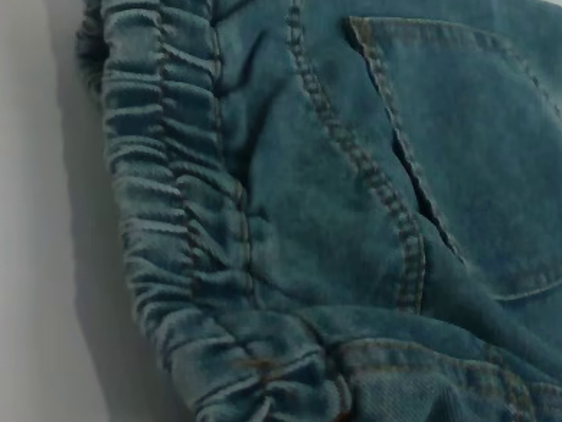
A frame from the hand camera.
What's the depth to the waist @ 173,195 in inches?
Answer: 9.5
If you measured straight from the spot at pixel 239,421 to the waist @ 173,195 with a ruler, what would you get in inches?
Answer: 2.5
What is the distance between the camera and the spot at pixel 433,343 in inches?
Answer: 10.3
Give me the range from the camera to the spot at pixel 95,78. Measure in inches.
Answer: 10.1
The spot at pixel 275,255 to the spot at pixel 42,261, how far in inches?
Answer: 2.6
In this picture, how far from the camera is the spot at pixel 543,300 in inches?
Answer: 13.6
